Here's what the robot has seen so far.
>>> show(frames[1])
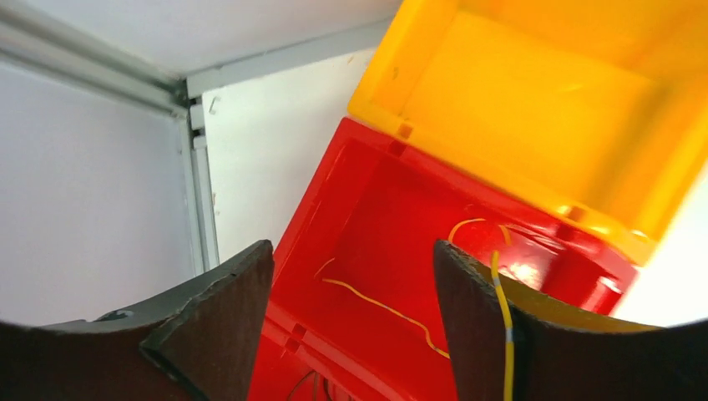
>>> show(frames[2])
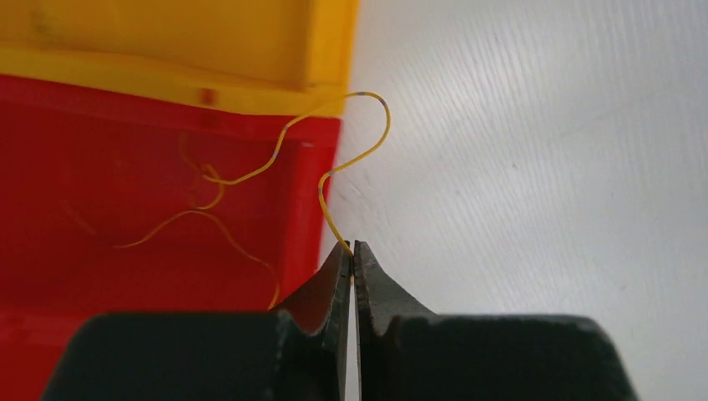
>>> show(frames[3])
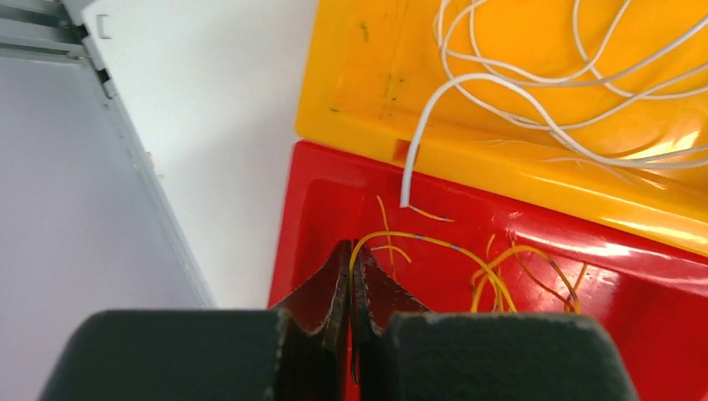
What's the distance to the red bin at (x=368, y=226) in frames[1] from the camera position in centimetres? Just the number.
27.0
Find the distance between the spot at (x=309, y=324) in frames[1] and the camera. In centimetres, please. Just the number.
20.5
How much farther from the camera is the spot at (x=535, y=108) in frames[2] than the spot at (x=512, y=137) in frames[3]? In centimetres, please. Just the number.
7.9
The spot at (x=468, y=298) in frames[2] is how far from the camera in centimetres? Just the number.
27.9
